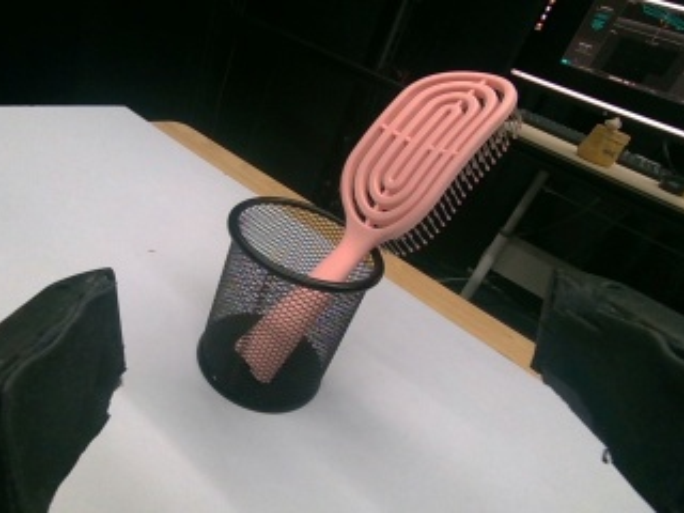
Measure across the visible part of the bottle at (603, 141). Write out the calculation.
True size ≈ 7.8 cm
Endpoints: (593, 132), (619, 154)
Apparent size = √((619 − 593)² + (154 − 132)²) = 34 px
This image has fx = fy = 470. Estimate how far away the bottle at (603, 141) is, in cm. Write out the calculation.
Depth = focal length × true size / apparent size = 470 × 7.8 / 34 = 107.8 cm
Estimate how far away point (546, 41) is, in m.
1.370
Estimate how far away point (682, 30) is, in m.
1.202
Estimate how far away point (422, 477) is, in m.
0.270
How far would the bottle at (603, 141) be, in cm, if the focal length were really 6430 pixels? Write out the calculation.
Depth = focal length × true size / apparent size = 6430 × 7.8 / 34 = 1475.1 cm
